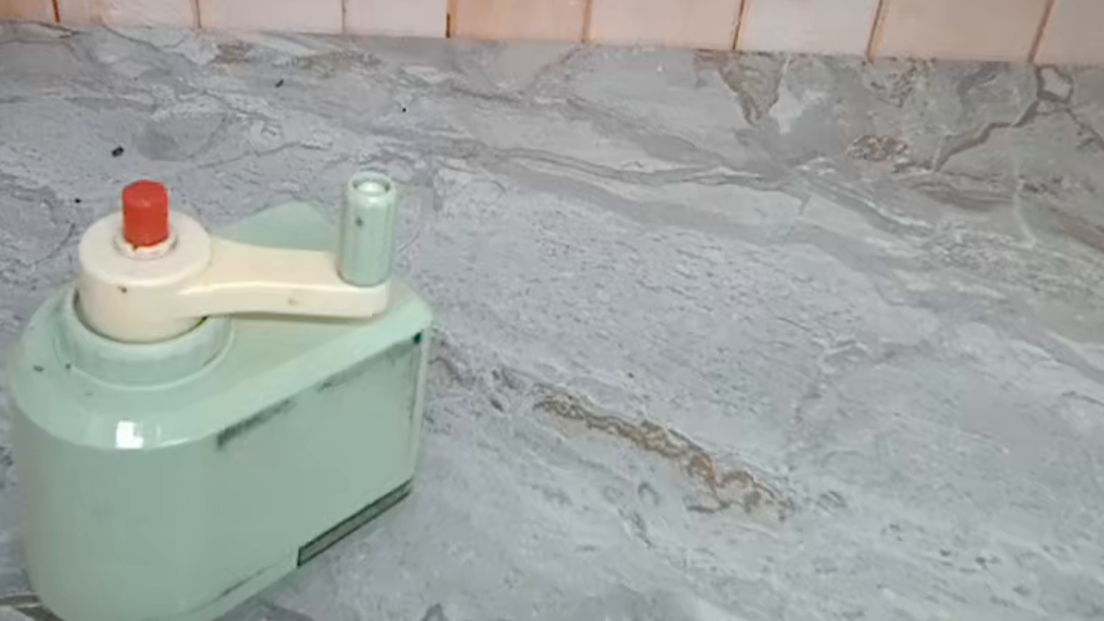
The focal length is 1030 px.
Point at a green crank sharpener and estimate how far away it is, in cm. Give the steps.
Position in the image: (219, 374)
Endpoints: (11, 416), (421, 399)
Size in pixels = √((421 - 11)² + (416 - 399)²) = 410 px
True size ≈ 8.7 cm
Distance from the camera = focal length · true size / size in pixels = 1030 · 8.7 / 410 = 21.9 cm
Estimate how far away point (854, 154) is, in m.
0.398
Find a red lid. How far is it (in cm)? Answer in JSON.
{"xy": [148, 214], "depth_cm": 19.6}
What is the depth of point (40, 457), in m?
0.197
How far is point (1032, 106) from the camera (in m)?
0.434
